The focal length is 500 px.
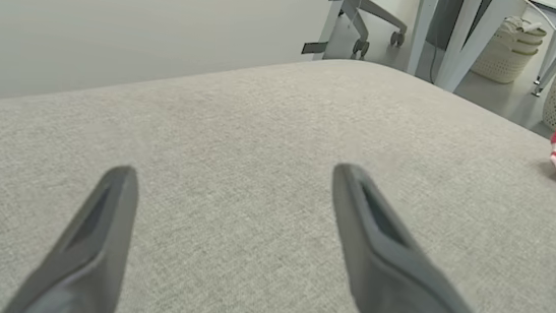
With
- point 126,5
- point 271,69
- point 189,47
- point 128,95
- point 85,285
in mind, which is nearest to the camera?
point 85,285

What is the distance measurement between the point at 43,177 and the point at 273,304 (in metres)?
0.12

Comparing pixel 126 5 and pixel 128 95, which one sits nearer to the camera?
pixel 128 95

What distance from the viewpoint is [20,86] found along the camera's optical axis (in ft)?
1.67

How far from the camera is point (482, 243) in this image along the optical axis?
0.959ft

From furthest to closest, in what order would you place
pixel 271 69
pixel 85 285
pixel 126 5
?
pixel 126 5, pixel 271 69, pixel 85 285

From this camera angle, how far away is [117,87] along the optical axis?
0.36 m

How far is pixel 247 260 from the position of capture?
0.701 feet

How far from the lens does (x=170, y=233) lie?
213 mm

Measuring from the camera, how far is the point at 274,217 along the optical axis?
24.8 centimetres

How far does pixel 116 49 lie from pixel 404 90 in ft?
1.09

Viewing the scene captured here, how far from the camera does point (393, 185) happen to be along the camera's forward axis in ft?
1.05

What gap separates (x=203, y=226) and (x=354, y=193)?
0.450ft

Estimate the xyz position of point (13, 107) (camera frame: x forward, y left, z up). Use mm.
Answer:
(289, 164, 31)

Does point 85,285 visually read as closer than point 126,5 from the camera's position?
Yes

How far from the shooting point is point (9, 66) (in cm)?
48.9

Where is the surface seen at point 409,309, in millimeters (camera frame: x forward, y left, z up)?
(76, -19, -22)

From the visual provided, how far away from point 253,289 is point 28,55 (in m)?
0.43

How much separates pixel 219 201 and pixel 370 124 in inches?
7.71

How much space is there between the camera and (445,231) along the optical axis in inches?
11.44

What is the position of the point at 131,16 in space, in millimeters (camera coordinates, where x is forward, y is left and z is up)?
(568, 173, 167)
